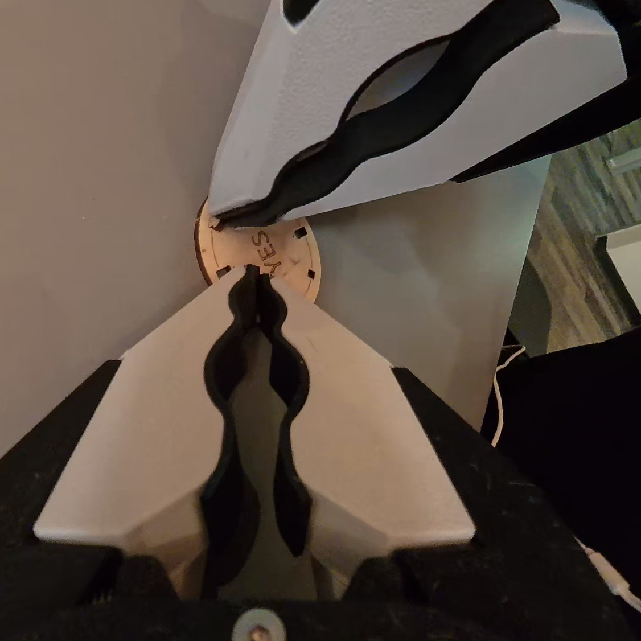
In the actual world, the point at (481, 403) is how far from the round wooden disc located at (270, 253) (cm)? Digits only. 14.8
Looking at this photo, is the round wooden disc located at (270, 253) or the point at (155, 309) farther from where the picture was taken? round wooden disc located at (270, 253)
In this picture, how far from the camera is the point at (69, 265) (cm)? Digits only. 11.2
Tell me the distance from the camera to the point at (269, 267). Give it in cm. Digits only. 15.8
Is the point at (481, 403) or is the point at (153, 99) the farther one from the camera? point at (481, 403)
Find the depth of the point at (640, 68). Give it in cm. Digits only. 10.4
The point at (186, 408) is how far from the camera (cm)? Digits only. 8.3
